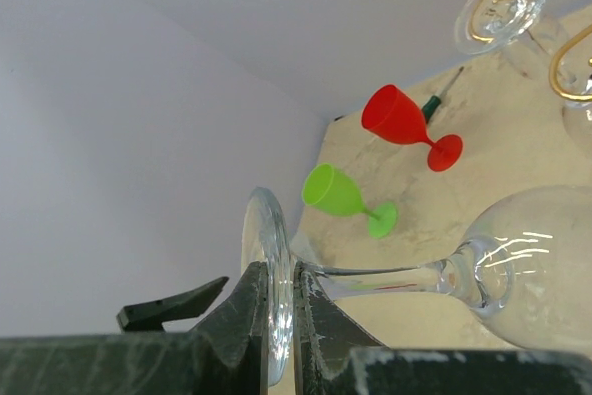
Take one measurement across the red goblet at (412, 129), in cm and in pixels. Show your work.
Physical size ≈ 18.6 cm
Opposite edges: (369, 100), (457, 159)
Size in the image = √((457 − 369)² + (159 − 100)²) = 106 px
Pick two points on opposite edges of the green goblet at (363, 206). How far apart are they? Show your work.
Physical size ≈ 18.8 cm
Opposite edges: (307, 178), (395, 222)
Size in the image = √((395 − 307)² + (222 − 178)²) = 98 px
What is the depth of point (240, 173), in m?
1.04
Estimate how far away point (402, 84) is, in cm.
97.8
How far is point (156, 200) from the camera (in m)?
0.93
